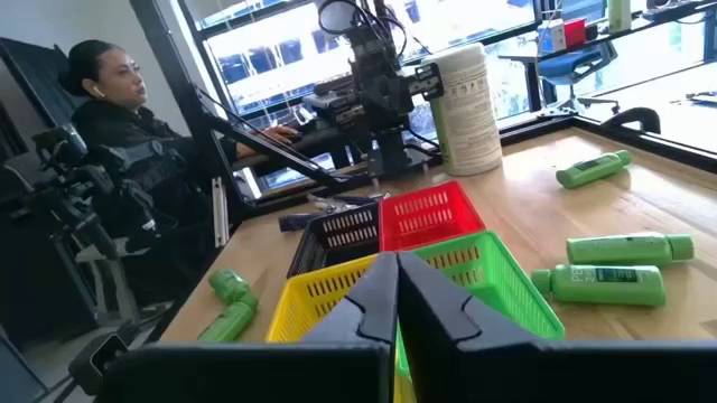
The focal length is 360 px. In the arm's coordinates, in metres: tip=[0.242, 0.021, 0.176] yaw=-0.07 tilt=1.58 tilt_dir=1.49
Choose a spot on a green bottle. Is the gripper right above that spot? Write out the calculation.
Green bottle: at (601, 284)
Going straight down, the gripper lands: below the picture
Offset right in the picture ≈ 0.145 m
Offset up in the picture ≈ 0.165 m
Picture right, in the arm's axes = (cos(yaw), sin(yaw)) = (cos(-0.07), sin(-0.07)) = (0.998, -0.070)
Picture up, in the arm's axes = (-sin(yaw), cos(yaw)) = (0.070, 0.998)
Move = offset right · picture right + offset up · picture up = 0.145 · (0.998, -0.070) + 0.165 · (0.070, 0.998) = (0.156, 0.155) m
New position = tip + move = (0.242, 0.021) + (0.156, 0.155) = (0.398, 0.176) m
Length of the move = √(0.156² + 0.155²) = 0.220 m
Lined up (within 0.02 m)? 0.220 ≥ 0.02, so no
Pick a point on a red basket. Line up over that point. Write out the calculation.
Red basket: at (429, 216)
Going straight down, the gripper lands: below the picture
Offset right in the picture ≈ 0.034 m
Offset up in the picture ≈ 0.383 m
Picture right, in the arm's axes = (cos(yaw), sin(yaw)) = (cos(-0.07), sin(-0.07)) = (0.998, -0.070)
Picture up, in the arm's axes = (-sin(yaw), cos(yaw)) = (0.070, 0.998)
Move = offset right · picture right + offset up · picture up = 0.034 · (0.998, -0.070) + 0.383 · (0.070, 0.998) = (0.061, 0.380) m
New position = tip + move = (0.242, 0.021) + (0.061, 0.380) = (0.303, 0.401) m
Length of the move = √(0.061² + 0.380²) = 0.385 m
Lined up before moving (within 0.02 m)? 0.385 ≥ 0.02, so no
